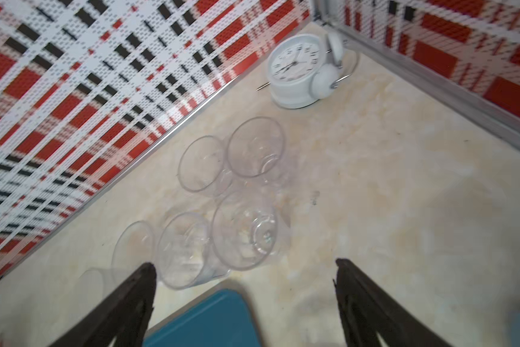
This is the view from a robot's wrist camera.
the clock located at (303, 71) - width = 11.9 centimetres.
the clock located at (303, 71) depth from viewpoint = 32.7 centimetres.
